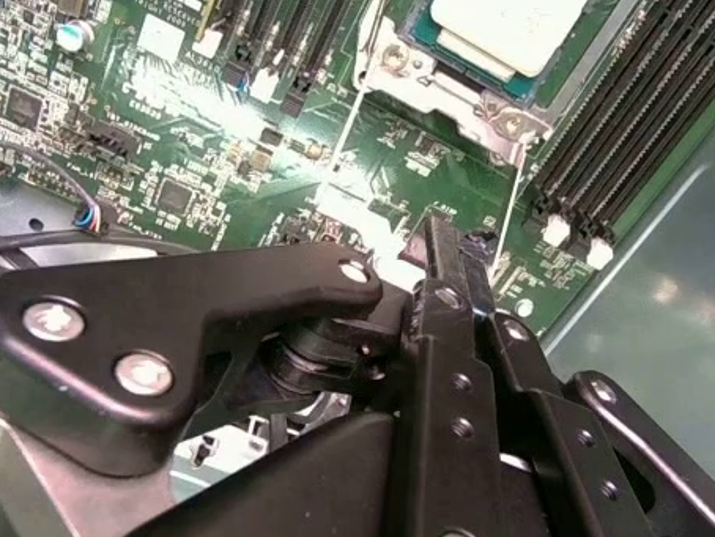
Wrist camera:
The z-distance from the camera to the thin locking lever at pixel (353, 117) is two hundred nineteen millimetres.
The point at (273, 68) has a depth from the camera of two hundred six millimetres.
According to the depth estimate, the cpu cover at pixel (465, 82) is two hundred thirteen millimetres from the camera.
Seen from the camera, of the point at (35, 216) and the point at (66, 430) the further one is the point at (35, 216).
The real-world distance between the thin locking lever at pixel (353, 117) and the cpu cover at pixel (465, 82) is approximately forty millimetres.
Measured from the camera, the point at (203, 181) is two hundred forty millimetres away.
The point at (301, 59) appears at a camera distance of two hundred twelve millimetres.
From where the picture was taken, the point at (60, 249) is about two hundred seventy-four millimetres away.
